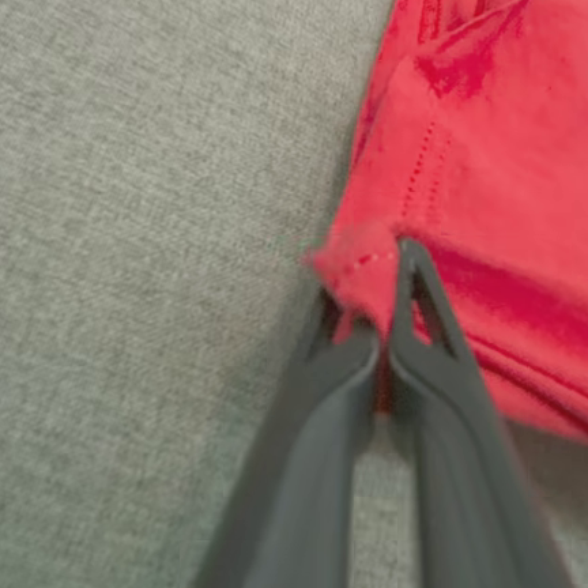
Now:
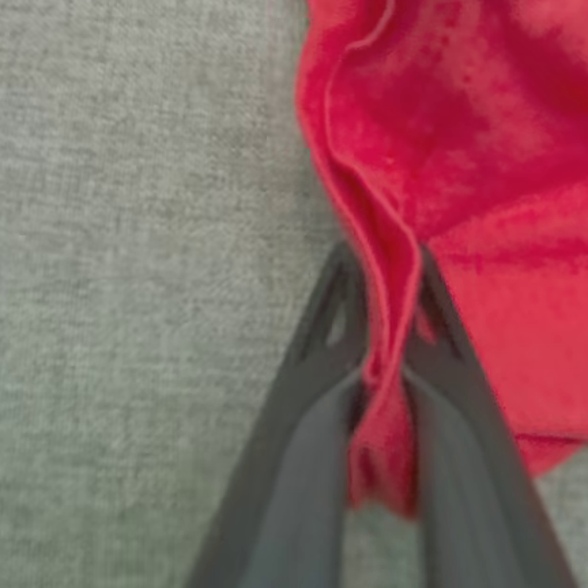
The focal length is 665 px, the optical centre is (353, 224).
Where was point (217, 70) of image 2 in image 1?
[280, 165]
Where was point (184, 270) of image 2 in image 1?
[228, 305]
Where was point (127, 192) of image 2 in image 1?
[198, 233]
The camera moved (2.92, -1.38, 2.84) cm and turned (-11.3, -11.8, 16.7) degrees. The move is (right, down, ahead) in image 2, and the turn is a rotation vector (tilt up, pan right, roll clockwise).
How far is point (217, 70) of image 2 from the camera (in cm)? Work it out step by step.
In image 1: (280, 165)
Lens distortion: small
Without the rotation = (280, 165) rotated by (11.3, 11.8, -16.7) degrees = (382, 35)
Disparity in x = 382 - 217 = 165 px
Pixels from centre = 382 - 353 = 29 px
Depth = (focal length × move right - pixels from centre × move ahead) / disparity = (665 × 2.92 - 29 × 2.84) / 165 = (1941.8 - 82.36) / 165 = 1859.44 / 165 = 11.3 cm
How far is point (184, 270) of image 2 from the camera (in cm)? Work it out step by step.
In image 1: (228, 305)
Lens distortion: small
Without the rotation = (228, 305) rotated by (11.3, 11.8, -16.7) degrees = (374, 187)
Disparity in x = 374 - 184 = 190 px
Pixels from centre = 374 - 353 = 21 px
Depth = (focal length × move right - pixels from centre × move ahead) / disparity = (665 × 2.92 - 21 × 2.84) / 190 = (1941.8 - 59.64) / 190 = 1882.16 / 190 = 9.9 cm
